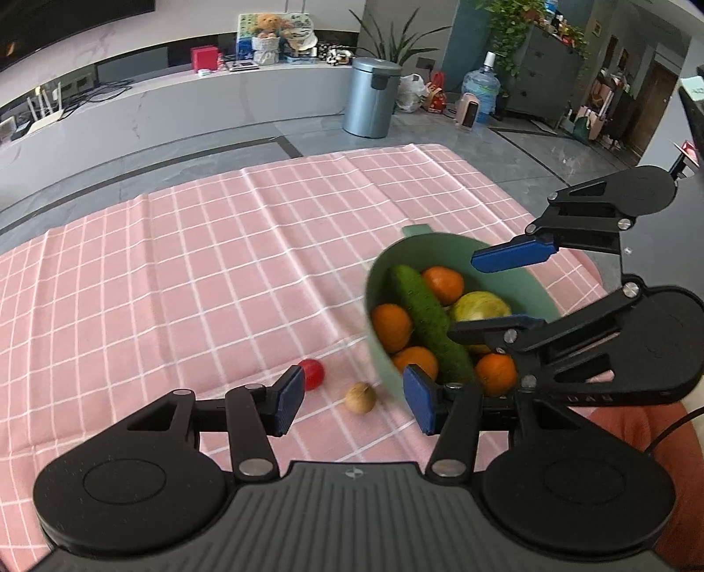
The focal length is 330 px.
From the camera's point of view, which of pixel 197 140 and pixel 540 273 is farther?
pixel 197 140

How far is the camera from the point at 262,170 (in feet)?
1.584

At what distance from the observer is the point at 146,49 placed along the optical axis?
3.386 feet

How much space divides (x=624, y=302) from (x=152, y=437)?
6.58 inches

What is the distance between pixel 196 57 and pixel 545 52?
2.605m

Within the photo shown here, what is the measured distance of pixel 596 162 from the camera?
7.847ft

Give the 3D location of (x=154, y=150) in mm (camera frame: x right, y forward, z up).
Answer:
(-947, 1240, 681)

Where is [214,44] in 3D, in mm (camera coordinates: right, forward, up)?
(-720, 1221, 1295)

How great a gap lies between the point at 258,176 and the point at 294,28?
148.7 cm

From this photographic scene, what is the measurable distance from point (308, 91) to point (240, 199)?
4.585 feet

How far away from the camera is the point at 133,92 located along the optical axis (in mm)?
1025

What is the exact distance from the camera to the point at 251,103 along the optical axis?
1.378m

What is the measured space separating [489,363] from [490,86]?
2.346 metres

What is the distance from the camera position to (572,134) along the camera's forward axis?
2.752 metres

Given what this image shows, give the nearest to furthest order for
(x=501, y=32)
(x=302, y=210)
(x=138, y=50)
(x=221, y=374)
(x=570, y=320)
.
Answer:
1. (x=570, y=320)
2. (x=221, y=374)
3. (x=302, y=210)
4. (x=138, y=50)
5. (x=501, y=32)

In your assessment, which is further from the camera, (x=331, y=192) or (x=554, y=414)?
(x=331, y=192)

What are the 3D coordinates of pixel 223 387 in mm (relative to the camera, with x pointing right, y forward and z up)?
(-114, 264, -83)

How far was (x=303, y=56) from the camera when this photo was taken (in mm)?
1415

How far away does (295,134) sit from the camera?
1458mm

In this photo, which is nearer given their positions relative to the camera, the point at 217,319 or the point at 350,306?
the point at 217,319

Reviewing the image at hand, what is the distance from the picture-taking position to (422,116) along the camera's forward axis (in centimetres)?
189.6

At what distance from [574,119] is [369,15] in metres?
2.766

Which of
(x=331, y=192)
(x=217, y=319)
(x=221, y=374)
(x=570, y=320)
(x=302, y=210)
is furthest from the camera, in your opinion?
(x=331, y=192)
